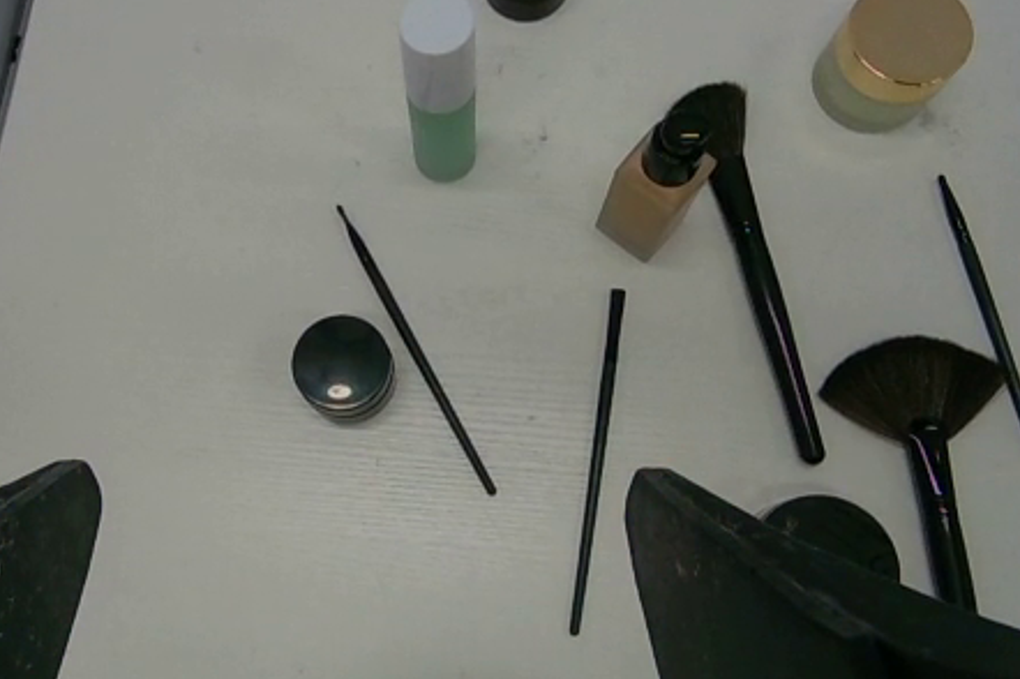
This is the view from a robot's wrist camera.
Starting above the black brush near column 915, row 389, does the gripper need to move right in the image to reach the tan bottle near column 658, row 181? no
To slide the tan bottle near column 658, row 181 until it touches the black brush near column 915, row 389, which way, right or left, must the tan bottle near column 658, row 181 be pushed as seen in the image? right
